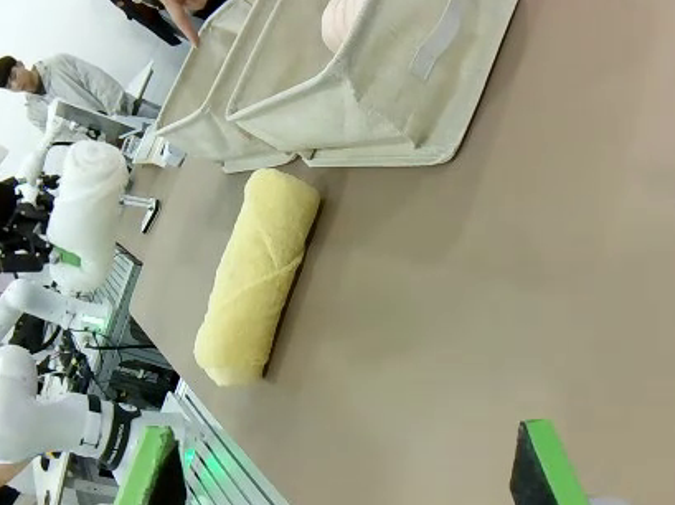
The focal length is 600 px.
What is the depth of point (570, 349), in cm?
33.3
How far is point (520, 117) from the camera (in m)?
0.431
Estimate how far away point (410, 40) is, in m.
0.427
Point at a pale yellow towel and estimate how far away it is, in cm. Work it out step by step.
Location: (263, 256)
Opposite edges: (219, 383), (289, 175)
Apparent size = sqrt((289 - 219)^2 + (383 - 175)^2) = 219 px
Physical size: about 22.1 cm
Depth = focal length * physical size / apparent size = 600 * 22.1 / 219 = 60.5 cm
